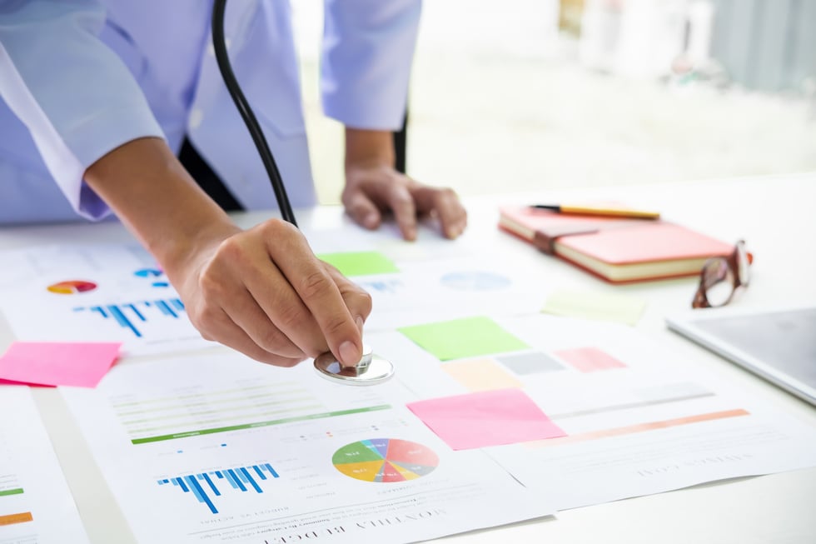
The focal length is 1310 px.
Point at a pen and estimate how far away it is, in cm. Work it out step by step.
Location: (597, 211)
Edge pixels: (530, 206), (659, 214)
Span in pixels = √((659 − 530)² + (214 − 206)²) = 129 px
Physical span ≈ 11.0 cm
Depth = focal length × physical span ÷ span in pixels = 1310 × 11.0 ÷ 129 = 111.7 cm
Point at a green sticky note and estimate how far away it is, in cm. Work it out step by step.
Location: (463, 337)
Edge pixels: (398, 329), (528, 346)
Span in pixels = √((528 − 398)² + (346 − 329)²) = 131 px
Physical span ≈ 8.7 cm
Depth = focal length × physical span ÷ span in pixels = 1310 × 8.7 ÷ 131 = 87.0 cm
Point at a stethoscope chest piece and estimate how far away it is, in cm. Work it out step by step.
Location: (356, 372)
Edge pixels: (315, 367), (393, 371)
Span in pixels = √((393 − 315)² + (371 − 367)²) = 78 px
Physical span ≈ 4.4 cm
Depth = focal length × physical span ÷ span in pixels = 1310 × 4.4 ÷ 78 = 73.9 cm
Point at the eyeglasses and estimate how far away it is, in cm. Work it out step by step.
Location: (723, 277)
Edge pixels: (696, 307), (747, 251)
Span in pixels = √((747 − 696)² + (307 − 251)²) = 76 px
Physical span ≈ 5.6 cm
Depth = focal length × physical span ÷ span in pixels = 1310 × 5.6 ÷ 76 = 96.5 cm
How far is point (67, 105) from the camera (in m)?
0.915
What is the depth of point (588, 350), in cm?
86.1
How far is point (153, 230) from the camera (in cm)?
86.0
